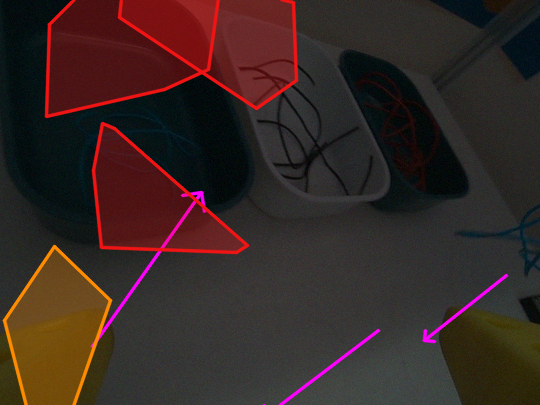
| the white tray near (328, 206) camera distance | 32.5 cm |
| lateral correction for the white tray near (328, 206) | right |
